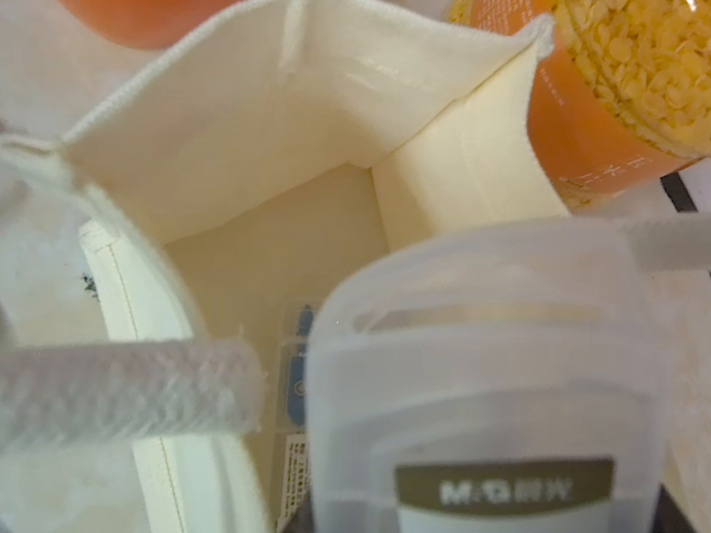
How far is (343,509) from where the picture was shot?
0.237 ft

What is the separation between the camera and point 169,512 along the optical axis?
230mm

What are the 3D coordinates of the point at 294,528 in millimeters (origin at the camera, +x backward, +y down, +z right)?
(-92, 34, -7)

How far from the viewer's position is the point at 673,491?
1.003 feet

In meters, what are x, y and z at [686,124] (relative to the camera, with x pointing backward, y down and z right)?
(-0.184, -0.047, 0.119)

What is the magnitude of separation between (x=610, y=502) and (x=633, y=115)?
0.164 m

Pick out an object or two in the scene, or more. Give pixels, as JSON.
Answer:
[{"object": "open canvas bag", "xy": [264, 112]}]

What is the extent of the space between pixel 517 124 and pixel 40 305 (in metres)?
0.186

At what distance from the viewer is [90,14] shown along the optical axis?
0.726 ft

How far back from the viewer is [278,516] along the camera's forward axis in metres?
0.232

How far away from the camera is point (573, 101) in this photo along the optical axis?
20.2 centimetres

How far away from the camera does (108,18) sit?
0.716 ft

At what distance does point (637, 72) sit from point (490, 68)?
7.7cm

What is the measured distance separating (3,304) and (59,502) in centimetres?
6.6

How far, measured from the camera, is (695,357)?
324 millimetres
